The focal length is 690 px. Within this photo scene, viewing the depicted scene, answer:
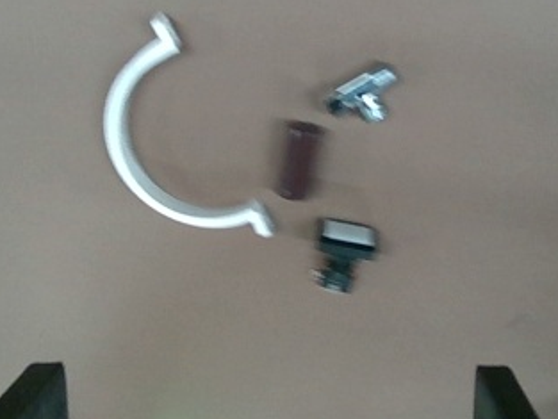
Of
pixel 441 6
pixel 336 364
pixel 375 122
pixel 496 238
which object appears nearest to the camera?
pixel 441 6

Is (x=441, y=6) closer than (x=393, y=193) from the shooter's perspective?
Yes

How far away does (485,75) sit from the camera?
0.547m

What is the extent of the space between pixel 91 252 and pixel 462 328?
13.53 inches

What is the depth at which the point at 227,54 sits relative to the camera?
1.818 feet

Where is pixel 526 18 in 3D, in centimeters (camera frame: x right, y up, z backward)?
(19.6, 15.1, -52.6)

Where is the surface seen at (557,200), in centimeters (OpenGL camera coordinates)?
(24.0, 0.8, -58.5)

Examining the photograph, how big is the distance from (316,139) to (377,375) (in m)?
0.246

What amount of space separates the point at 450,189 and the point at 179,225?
23.8 centimetres

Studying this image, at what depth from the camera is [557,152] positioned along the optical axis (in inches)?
22.36

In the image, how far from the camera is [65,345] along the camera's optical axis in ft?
2.210

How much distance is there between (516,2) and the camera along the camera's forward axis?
1.713 feet

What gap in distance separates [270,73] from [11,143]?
23.0cm

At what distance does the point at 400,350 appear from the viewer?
65.4 centimetres

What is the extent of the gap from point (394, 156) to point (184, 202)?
0.186 m

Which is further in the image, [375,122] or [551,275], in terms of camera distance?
[551,275]

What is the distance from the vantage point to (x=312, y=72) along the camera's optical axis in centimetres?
55.5

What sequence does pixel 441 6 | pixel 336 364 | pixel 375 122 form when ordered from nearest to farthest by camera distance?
pixel 441 6
pixel 375 122
pixel 336 364

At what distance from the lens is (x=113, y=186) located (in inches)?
23.87

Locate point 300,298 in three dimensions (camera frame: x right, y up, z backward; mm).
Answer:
(20, -80, -638)

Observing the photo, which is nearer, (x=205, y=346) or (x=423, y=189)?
(x=423, y=189)

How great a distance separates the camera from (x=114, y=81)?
57.0cm

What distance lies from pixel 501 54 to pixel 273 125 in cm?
19.5
